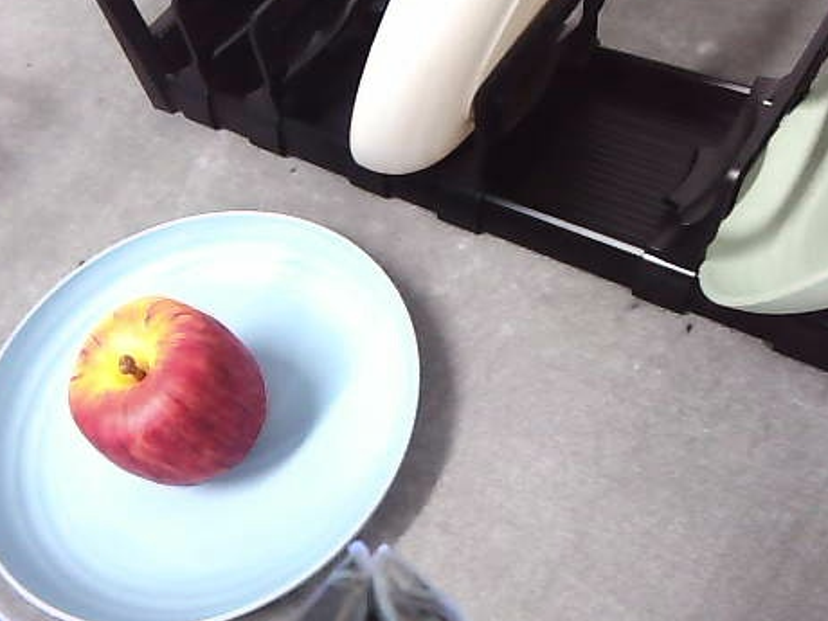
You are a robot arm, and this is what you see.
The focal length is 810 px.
If each had a box made to fit it snugly and you swapped their boxes, which would not fit in its new box, the red apple or the blue plate located at (305, 348)?
the blue plate
When carrying the red apple past obstacles, does the arm need less clearance than with the blue plate located at (305, 348)?
yes
